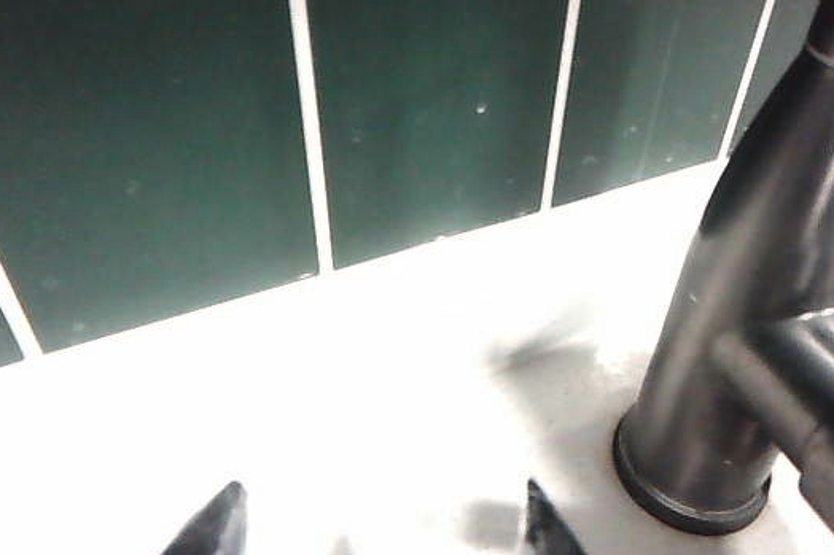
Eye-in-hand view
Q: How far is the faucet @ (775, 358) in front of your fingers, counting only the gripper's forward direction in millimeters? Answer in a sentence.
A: The forward offset of the faucet @ (775, 358) from the gripper's fingertips along the gripper's axis is 66mm.
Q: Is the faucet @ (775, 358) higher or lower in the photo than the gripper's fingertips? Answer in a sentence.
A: In the photo, the faucet @ (775, 358) appears higher than the gripper's fingertips.
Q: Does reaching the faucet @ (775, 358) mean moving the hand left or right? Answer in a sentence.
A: To line up with the faucet @ (775, 358), the gripper must shift right.
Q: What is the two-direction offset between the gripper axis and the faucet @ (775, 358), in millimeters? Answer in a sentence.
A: It's 82mm to the right and 29mm down in the gripper's frame.
